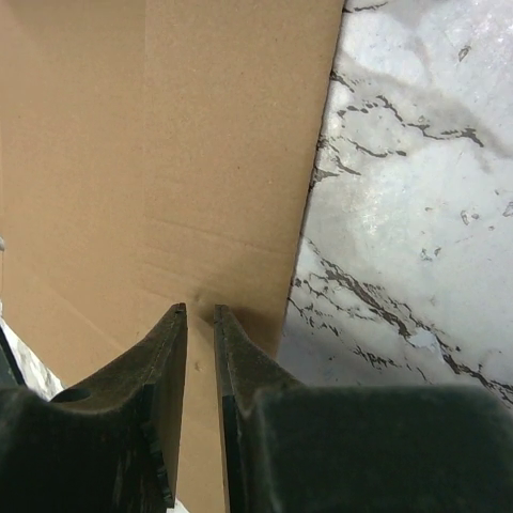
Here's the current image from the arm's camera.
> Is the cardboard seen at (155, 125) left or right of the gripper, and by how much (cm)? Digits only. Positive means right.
-1.9
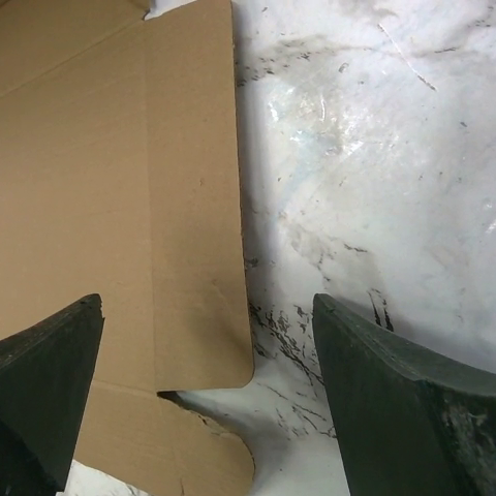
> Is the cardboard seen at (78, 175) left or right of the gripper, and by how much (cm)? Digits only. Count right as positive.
-7.7
